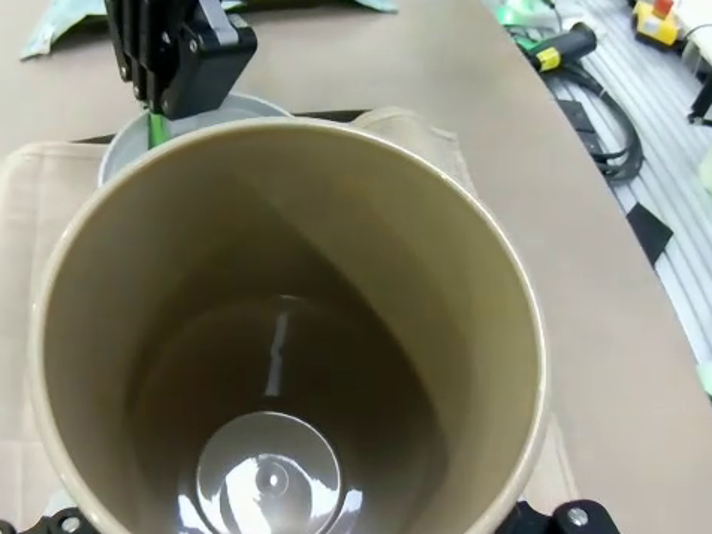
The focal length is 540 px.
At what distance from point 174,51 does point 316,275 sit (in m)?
0.140

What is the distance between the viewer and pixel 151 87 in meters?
0.239

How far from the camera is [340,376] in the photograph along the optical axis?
0.158 metres

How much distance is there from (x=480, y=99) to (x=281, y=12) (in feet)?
0.705

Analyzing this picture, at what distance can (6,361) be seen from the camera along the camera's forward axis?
0.263 m

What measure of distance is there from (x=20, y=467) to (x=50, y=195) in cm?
18.3

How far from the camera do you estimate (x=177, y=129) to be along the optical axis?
0.265 meters

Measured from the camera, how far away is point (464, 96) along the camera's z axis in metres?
0.447

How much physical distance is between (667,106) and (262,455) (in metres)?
0.851

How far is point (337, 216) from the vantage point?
12.6cm

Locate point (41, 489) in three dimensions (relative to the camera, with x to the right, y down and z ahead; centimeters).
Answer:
(-16.3, 11.6, 23.3)

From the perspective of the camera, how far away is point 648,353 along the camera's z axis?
1.070 feet

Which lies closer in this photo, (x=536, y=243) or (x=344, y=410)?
(x=344, y=410)

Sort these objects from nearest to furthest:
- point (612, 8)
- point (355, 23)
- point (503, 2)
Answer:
point (355, 23) < point (503, 2) < point (612, 8)

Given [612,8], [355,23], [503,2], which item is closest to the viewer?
[355,23]

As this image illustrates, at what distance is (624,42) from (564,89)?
0.266 metres

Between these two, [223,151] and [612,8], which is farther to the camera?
[612,8]

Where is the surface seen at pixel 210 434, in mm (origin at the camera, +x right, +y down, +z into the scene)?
(-46, 53, 163)

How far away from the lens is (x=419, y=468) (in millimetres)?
134

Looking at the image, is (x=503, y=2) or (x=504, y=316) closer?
(x=504, y=316)

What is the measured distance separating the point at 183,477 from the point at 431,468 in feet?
0.247

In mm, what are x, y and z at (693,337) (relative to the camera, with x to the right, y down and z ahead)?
(369, 73, 510)

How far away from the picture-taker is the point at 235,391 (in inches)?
6.38
